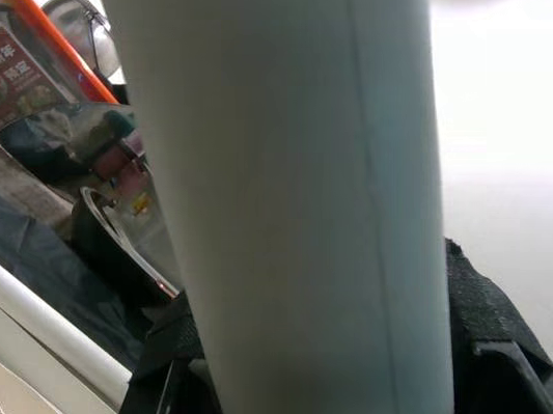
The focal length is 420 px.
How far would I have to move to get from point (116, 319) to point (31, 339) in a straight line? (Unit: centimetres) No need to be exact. 33 centimetres.
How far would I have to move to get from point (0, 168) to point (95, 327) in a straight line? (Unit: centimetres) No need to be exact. 57 centimetres.
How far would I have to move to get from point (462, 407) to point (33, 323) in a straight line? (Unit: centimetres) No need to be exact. 48 centimetres.
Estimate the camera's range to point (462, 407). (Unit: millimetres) 63 millimetres.
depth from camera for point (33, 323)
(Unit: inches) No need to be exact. 17 inches.
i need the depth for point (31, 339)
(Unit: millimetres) 438 millimetres.
